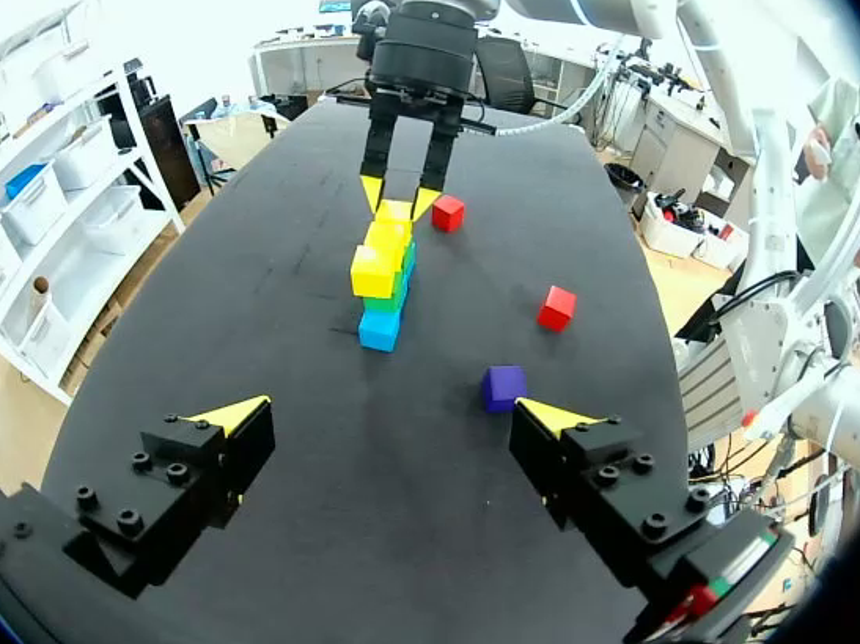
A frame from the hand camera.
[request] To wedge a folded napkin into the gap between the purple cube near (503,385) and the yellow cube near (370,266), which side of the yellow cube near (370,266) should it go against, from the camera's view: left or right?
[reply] right
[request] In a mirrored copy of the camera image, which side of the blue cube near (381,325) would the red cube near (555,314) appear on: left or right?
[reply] left
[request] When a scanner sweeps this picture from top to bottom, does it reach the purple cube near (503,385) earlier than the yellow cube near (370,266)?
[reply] no
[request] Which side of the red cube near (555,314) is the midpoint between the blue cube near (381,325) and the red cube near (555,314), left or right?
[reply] left
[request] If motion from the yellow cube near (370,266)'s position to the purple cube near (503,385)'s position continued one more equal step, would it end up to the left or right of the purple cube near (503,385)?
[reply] right
